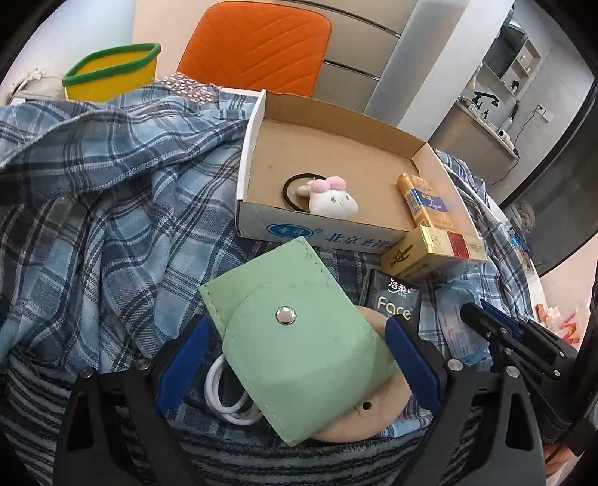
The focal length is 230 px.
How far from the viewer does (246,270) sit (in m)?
0.125

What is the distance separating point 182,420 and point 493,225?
1.353ft

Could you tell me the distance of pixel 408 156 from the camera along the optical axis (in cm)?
29.6

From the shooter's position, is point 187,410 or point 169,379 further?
point 187,410

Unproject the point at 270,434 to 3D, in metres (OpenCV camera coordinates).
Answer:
(-0.016, 0.101, 0.097)

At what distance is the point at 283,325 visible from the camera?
108 mm

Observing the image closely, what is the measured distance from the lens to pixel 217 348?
0.119 metres

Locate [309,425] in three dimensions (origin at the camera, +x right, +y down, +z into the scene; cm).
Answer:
(0.5, 7.8, 8.2)

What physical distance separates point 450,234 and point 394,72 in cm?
147.1

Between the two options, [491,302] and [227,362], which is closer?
[227,362]

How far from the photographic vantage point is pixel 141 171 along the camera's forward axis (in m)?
0.127

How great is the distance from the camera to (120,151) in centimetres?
11.9

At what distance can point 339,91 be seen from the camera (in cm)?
81.4

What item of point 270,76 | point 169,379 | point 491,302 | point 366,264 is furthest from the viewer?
point 270,76

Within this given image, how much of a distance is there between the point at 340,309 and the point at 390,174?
0.713 ft

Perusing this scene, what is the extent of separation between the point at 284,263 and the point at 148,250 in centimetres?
8.9

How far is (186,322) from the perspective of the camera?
121mm

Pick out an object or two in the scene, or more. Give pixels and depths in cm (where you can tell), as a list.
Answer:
- white plush hair tie (331, 198)
- white cable (228, 396)
- blue plaid shirt (112, 187)
- mint green snap pouch (299, 344): 10.3 cm
